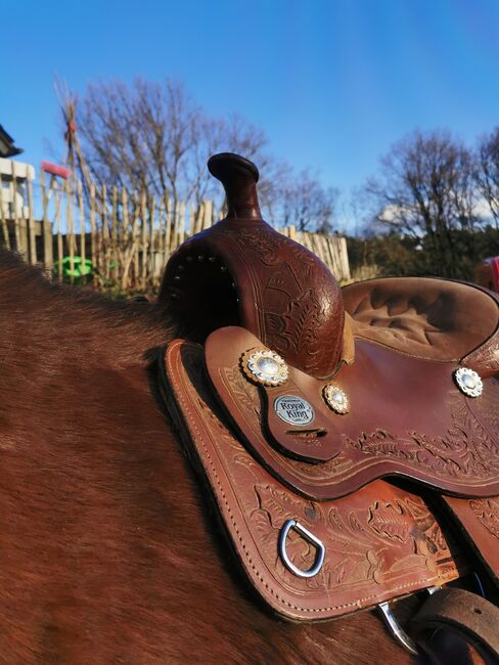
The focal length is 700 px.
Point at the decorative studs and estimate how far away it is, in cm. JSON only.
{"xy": [265, 366], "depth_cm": 64.4}
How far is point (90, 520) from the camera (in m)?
0.546
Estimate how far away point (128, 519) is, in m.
0.554
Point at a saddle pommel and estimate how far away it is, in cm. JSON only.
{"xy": [256, 279], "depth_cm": 66.8}
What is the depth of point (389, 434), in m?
0.678
